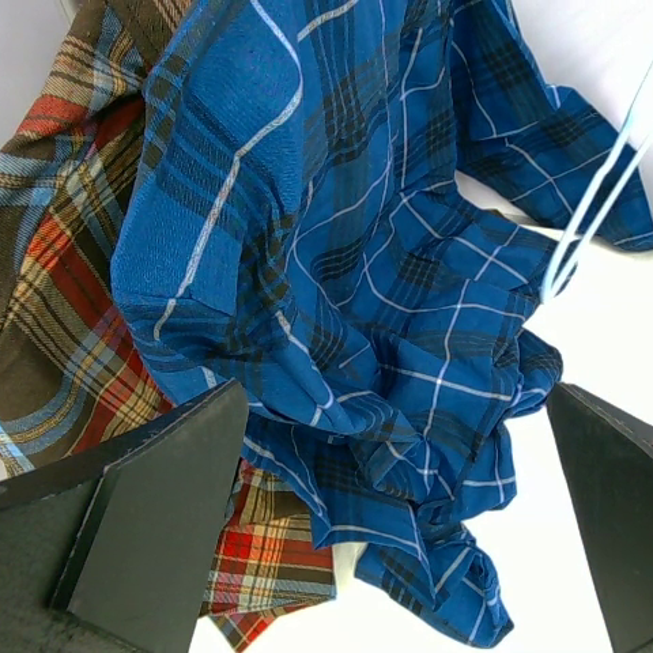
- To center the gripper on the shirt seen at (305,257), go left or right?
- left
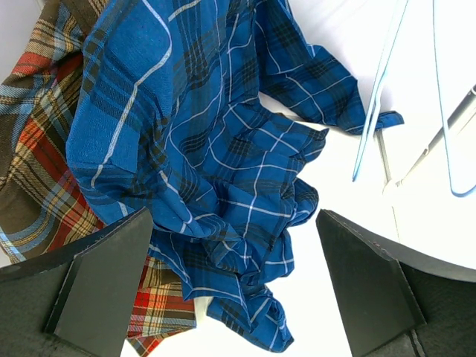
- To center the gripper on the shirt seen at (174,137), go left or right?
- left
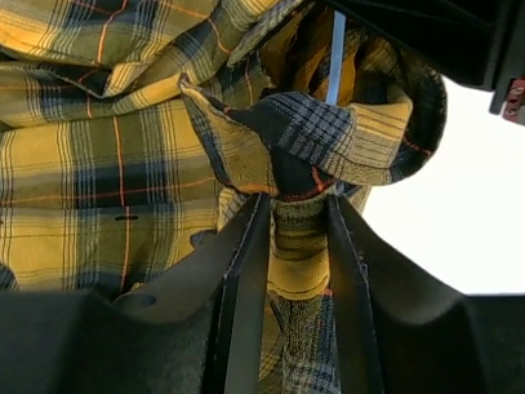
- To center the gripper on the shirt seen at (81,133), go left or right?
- left
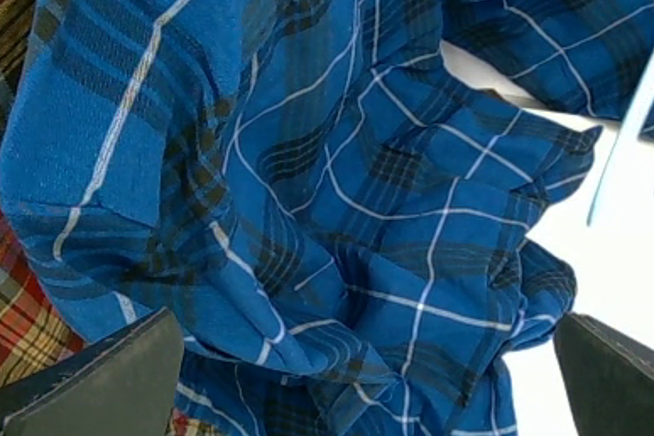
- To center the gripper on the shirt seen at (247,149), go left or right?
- left
